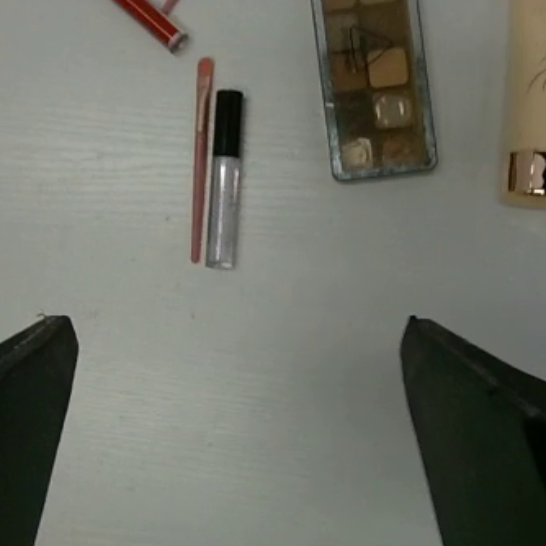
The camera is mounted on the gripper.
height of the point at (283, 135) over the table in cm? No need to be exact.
0 cm
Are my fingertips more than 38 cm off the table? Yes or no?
no
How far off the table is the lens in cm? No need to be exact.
33 cm
